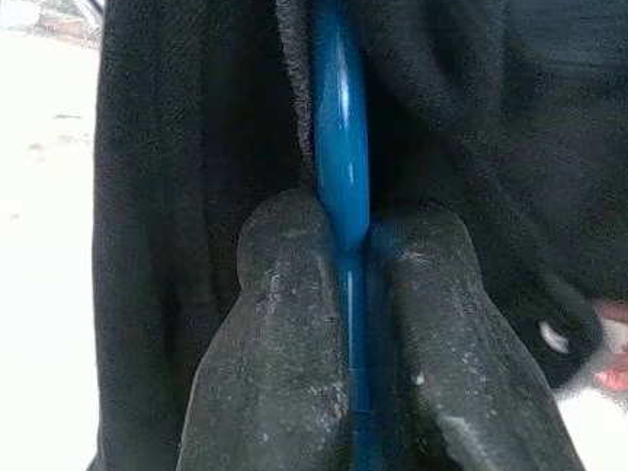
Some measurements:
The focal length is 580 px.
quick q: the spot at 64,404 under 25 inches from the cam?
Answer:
no
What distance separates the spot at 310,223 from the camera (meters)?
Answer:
0.08 meters.
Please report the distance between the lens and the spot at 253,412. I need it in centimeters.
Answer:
The camera is 6 centimeters from the spot at 253,412.
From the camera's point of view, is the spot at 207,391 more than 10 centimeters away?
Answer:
no
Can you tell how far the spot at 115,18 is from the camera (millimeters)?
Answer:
89 millimeters or so.
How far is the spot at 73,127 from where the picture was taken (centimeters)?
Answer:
Depth: 104 centimeters.
